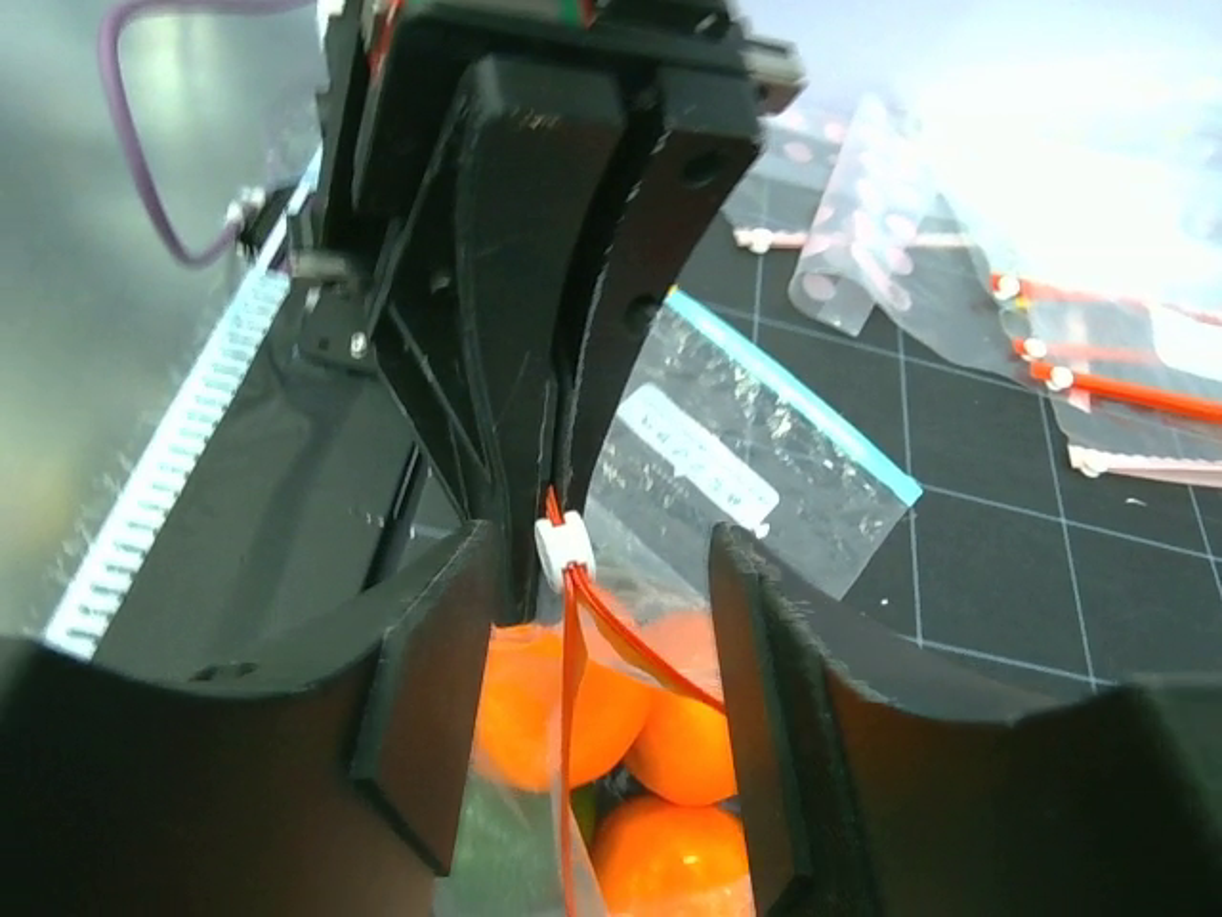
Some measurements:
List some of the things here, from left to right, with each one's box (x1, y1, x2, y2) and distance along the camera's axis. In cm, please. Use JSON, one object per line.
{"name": "white measuring ruler", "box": [42, 153, 321, 661], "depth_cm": 34.4}
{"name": "clear plastic bag", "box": [590, 292, 920, 598], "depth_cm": 45.8}
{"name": "orange fruit", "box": [592, 797, 754, 917], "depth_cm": 28.7}
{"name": "orange fruit", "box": [624, 613, 737, 806], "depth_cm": 29.1}
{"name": "clear plastic bag", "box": [916, 32, 1222, 311], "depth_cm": 65.4}
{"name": "clear plastic bag", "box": [1027, 298, 1222, 474], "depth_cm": 56.8}

